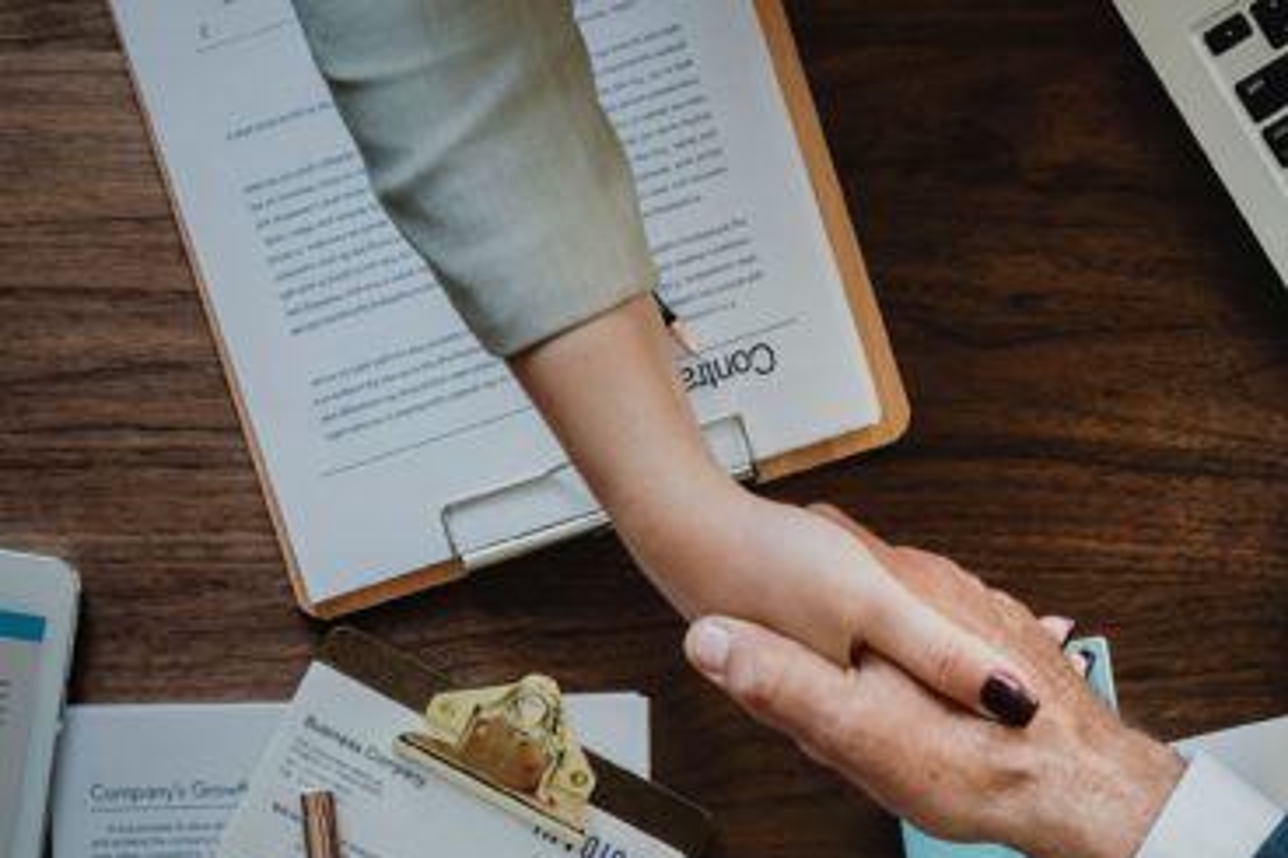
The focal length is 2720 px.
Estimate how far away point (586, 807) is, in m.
0.971
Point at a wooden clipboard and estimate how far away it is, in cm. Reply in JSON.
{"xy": [614, 803], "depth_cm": 97.0}
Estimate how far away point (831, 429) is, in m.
0.955
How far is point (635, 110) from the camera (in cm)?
95.4
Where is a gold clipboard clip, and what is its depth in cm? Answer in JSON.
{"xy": [509, 751], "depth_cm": 96.4}
